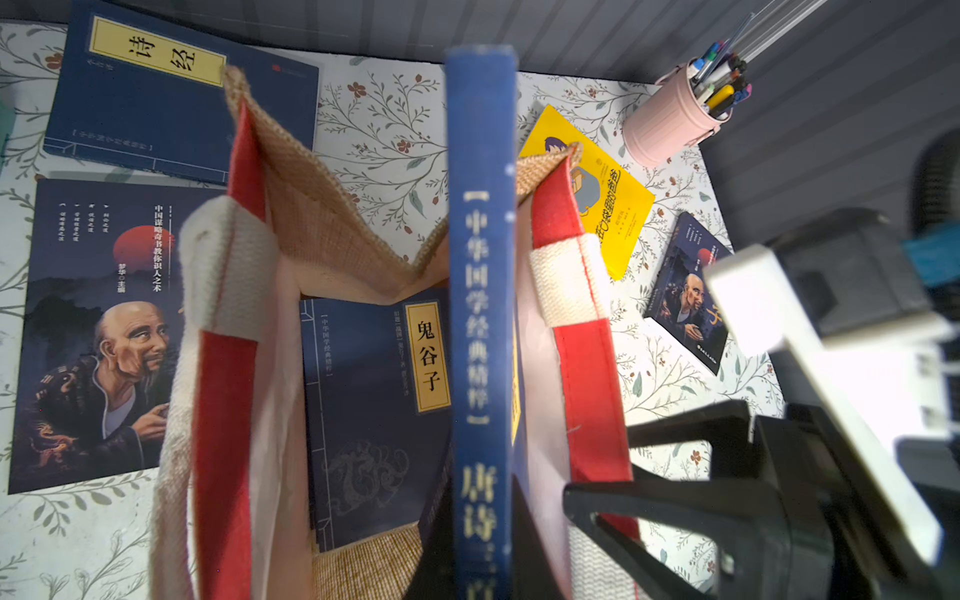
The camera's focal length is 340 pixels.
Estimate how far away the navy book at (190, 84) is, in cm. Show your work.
Physical size: about 13.3 cm
Edge pixels: (172, 174), (201, 32)
Size in pixels = sqrt((201 - 172)^2 + (174 - 32)^2) = 145 px
Distance from the camera = focal length * physical size / size in pixels = 340 * 13.3 / 145 = 31.2 cm
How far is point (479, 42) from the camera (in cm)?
43.7
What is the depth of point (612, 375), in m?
0.15
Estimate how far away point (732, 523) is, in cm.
10.0
